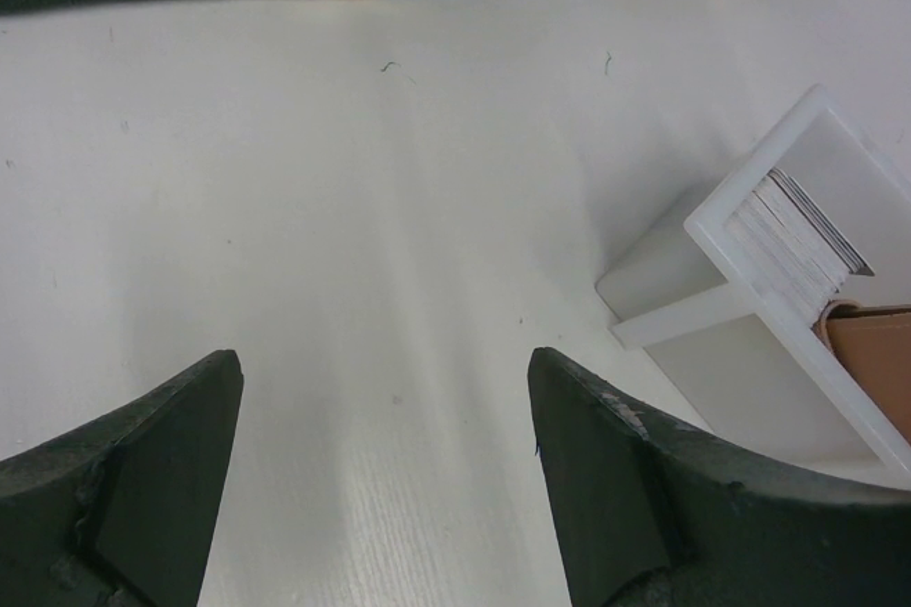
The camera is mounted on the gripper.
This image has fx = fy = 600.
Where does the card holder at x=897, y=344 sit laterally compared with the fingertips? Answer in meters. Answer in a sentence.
For the fingers to line up with the card holder at x=897, y=344, the hand should shift 0.190 meters to the right.

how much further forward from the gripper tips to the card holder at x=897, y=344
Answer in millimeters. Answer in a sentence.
Projected onto the approach axis, the distance from the fingertips to the card holder at x=897, y=344 comes to 41 millimeters.

